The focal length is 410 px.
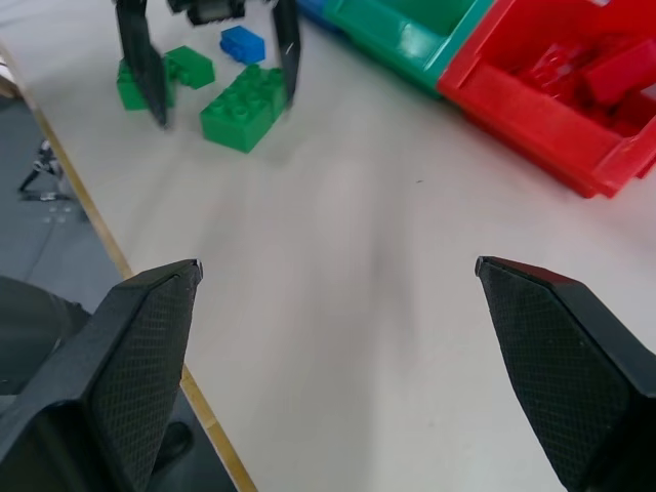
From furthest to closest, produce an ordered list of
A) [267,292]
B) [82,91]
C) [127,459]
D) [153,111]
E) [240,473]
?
1. [82,91]
2. [153,111]
3. [267,292]
4. [240,473]
5. [127,459]

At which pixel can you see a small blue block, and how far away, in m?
[243,43], 0.298 m

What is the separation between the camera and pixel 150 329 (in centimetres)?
7.1

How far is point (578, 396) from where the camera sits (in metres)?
0.07

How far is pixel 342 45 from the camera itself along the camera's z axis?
325 millimetres

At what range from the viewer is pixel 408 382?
15.9 centimetres

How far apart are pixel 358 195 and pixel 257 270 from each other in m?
0.07

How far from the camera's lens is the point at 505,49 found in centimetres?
25.2

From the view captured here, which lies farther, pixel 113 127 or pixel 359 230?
pixel 113 127

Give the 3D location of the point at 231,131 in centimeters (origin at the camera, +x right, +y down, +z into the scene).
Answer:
(-5.2, -6.4, 23.5)

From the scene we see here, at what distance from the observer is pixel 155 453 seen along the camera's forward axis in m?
0.07

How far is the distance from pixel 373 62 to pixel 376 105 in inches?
2.23

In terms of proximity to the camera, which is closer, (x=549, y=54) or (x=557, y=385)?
(x=557, y=385)

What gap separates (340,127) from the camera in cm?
26.2

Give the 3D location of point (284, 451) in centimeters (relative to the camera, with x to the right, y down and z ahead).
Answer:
(-1.3, 7.5, 14.4)

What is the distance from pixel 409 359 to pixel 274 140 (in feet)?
0.51

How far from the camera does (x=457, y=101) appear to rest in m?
0.25

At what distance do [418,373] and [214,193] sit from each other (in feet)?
0.45
